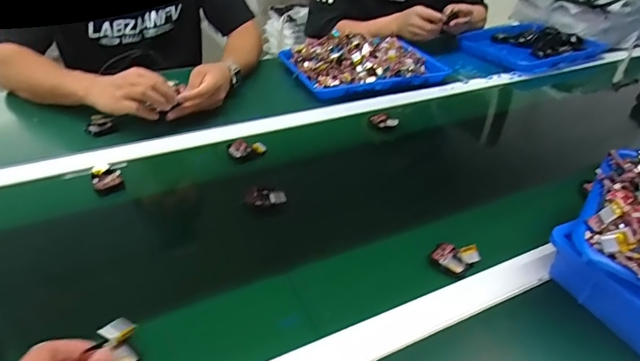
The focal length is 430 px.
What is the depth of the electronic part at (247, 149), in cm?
68.3
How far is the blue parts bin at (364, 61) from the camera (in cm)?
96.4
